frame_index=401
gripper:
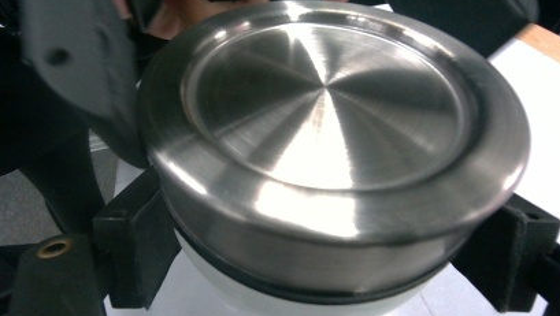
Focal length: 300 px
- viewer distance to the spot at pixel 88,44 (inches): 3.2
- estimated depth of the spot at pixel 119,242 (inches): 2.4
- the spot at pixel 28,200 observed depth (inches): 42.5
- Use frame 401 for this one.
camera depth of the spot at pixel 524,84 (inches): 13.1
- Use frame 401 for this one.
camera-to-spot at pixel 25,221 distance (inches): 40.5
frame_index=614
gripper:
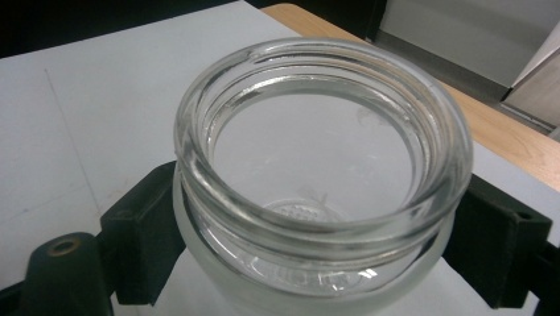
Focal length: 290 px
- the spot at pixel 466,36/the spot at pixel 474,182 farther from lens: spot at pixel 466,36
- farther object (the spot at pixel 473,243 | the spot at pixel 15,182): spot at pixel 15,182
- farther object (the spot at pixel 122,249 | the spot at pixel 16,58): spot at pixel 16,58
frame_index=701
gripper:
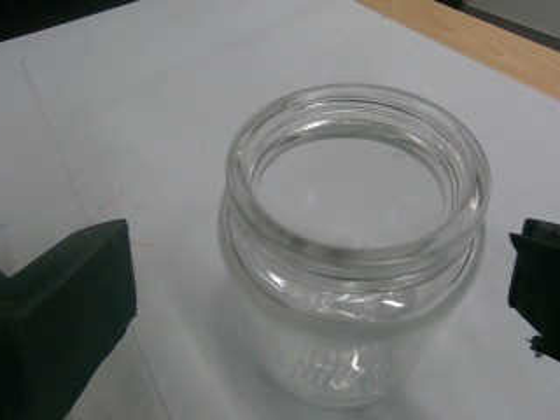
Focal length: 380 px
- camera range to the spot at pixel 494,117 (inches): 9.9
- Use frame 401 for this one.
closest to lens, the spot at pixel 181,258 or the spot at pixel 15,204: spot at pixel 181,258
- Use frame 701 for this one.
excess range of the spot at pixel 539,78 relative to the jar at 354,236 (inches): 4.4
